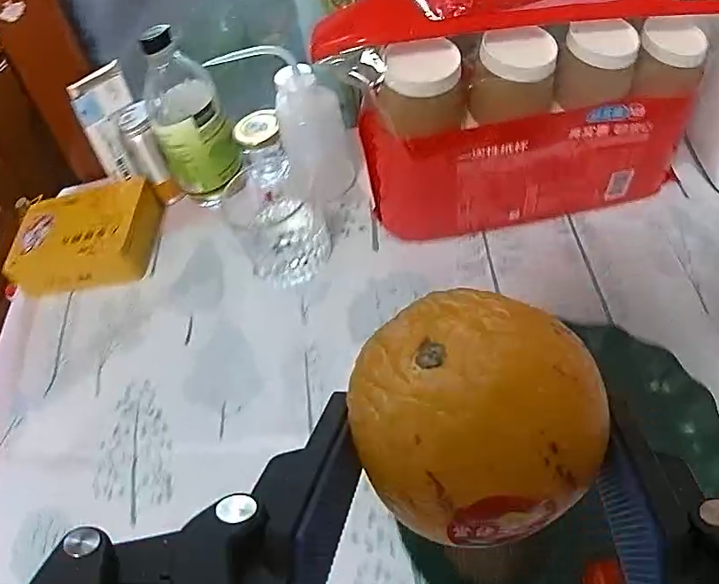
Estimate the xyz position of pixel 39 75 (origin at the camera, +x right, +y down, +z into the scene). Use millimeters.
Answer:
(-393, -242, 529)

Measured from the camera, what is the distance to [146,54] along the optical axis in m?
0.447

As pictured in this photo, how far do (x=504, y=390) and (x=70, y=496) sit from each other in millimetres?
473

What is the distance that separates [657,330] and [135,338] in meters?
0.475

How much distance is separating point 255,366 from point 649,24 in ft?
1.390

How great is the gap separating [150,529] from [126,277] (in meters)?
0.257

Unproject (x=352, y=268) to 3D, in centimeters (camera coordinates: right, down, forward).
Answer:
(-0.6, -2.1, 49.8)

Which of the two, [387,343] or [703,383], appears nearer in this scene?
[387,343]

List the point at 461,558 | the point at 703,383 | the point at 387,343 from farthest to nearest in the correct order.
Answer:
the point at 703,383, the point at 461,558, the point at 387,343

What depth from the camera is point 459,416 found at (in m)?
0.085

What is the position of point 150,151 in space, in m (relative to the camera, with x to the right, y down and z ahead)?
(-0.230, -0.145, 0.544)

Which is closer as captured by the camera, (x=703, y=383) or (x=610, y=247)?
(x=703, y=383)

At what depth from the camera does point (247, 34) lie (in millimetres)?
547

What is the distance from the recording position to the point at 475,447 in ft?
0.272

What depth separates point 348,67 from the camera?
34.5 cm

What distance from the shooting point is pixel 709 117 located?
1.399ft

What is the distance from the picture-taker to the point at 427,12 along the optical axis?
0.326m

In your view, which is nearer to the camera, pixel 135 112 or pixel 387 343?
pixel 387 343

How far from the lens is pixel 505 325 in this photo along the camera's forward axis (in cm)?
9.2

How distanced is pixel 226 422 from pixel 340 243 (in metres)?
0.198

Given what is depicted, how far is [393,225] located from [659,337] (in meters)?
0.253

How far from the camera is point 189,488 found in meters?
0.407

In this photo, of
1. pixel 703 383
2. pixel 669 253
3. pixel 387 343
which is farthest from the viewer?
pixel 669 253
